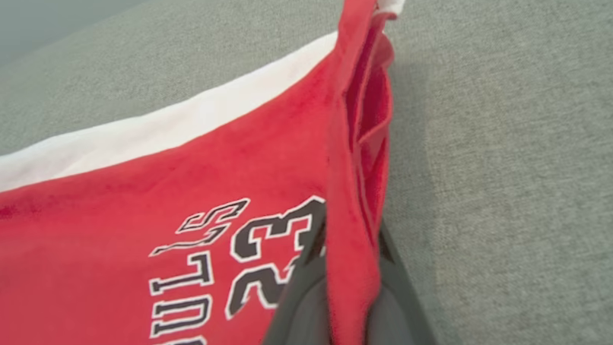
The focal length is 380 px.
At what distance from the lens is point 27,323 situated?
136 mm

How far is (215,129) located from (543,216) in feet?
0.40

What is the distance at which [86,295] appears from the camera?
0.13 meters

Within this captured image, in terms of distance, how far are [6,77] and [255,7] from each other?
10.07 inches

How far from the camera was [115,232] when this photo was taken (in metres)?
0.15

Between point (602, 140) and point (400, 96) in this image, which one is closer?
point (602, 140)

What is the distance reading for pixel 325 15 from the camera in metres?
0.20

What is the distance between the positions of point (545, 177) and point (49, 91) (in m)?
0.32

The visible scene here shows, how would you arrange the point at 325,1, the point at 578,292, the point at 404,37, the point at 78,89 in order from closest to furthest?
1. the point at 578,292
2. the point at 404,37
3. the point at 325,1
4. the point at 78,89

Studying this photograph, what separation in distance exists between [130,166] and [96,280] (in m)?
0.05

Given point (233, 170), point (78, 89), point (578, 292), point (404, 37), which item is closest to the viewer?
point (578, 292)

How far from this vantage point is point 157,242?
135mm

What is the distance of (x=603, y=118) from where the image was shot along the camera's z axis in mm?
118

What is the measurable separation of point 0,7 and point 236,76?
2.250 ft

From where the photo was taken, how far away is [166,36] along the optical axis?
25.8cm

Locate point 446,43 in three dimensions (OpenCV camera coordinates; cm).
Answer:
(6.2, -5.7, 16.1)

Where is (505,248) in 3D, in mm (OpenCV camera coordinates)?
(61, 23, 109)

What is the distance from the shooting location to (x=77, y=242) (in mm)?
149

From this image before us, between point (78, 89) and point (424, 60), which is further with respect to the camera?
point (78, 89)

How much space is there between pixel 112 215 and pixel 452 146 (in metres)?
0.13

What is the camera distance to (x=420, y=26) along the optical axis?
0.17 meters

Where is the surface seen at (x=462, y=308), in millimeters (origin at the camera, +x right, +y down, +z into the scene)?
(46, 40, 106)
